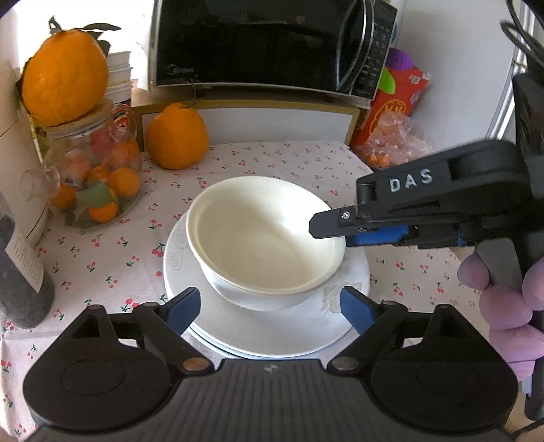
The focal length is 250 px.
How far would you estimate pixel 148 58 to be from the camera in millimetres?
271

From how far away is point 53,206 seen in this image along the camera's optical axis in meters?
0.223

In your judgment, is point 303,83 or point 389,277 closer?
point 389,277

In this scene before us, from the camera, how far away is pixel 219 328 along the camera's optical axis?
171 mm

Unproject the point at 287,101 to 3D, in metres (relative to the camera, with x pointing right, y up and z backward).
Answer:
(0.033, 0.258, -0.457)

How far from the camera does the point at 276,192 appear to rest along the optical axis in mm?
212

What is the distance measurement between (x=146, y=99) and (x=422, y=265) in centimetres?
51.1

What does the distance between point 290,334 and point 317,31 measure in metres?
0.457

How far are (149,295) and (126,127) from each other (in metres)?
0.255

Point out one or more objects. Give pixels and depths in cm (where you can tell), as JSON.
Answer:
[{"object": "white bowl", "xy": [265, 238], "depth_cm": 20.4}, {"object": "microwave", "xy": [265, 44], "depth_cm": 32.2}, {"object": "dark bottle", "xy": [20, 272]}]

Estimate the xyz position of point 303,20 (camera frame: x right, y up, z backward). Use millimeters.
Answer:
(53, 351, -312)

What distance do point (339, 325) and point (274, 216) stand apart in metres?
0.102

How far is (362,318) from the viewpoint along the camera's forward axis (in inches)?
4.21

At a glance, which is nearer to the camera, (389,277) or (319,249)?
(319,249)

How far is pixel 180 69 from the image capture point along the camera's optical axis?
11.69 inches

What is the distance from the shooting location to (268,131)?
0.483 metres

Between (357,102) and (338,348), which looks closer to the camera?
(338,348)

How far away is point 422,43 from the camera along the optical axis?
1.954 ft
